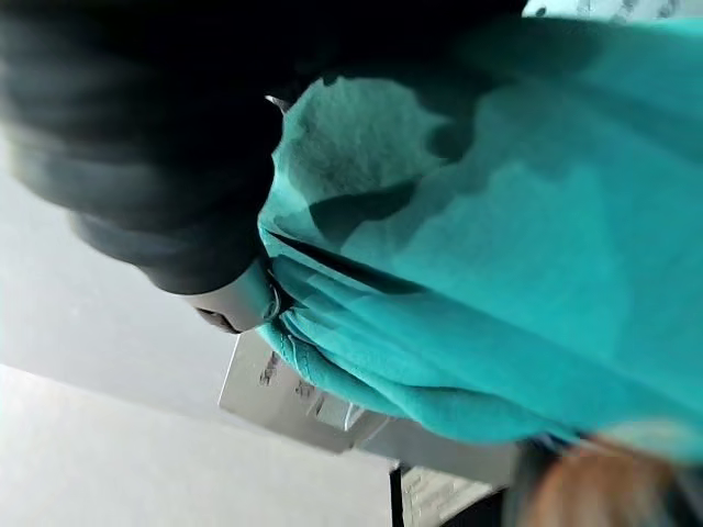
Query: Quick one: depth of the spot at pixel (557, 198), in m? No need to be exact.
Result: 0.09 metres
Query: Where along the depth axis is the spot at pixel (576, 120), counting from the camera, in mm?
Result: 80 millimetres
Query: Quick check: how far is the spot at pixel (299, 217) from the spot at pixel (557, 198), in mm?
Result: 67 millimetres
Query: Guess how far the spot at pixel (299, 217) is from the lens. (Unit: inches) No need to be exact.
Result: 4 inches
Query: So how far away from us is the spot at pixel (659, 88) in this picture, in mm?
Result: 65 millimetres
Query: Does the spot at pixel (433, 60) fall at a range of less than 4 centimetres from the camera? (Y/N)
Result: N
